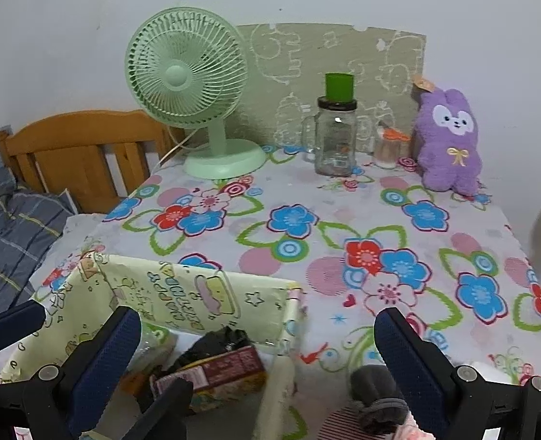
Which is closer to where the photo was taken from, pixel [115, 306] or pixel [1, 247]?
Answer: Of pixel [115, 306] and pixel [1, 247], the one in front from the camera's view is pixel [115, 306].
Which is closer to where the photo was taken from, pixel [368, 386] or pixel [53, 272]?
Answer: Of pixel [368, 386] and pixel [53, 272], the one in front from the camera's view is pixel [368, 386].
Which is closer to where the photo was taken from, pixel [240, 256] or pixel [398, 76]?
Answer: Of pixel [240, 256] and pixel [398, 76], the one in front from the camera's view is pixel [240, 256].
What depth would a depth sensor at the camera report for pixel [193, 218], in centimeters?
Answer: In this image, the depth of pixel [193, 218] is roughly 45.6 centimeters.
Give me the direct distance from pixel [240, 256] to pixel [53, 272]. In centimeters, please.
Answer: The segment joining pixel [240, 256] and pixel [53, 272] has a length of 28.9 centimeters.
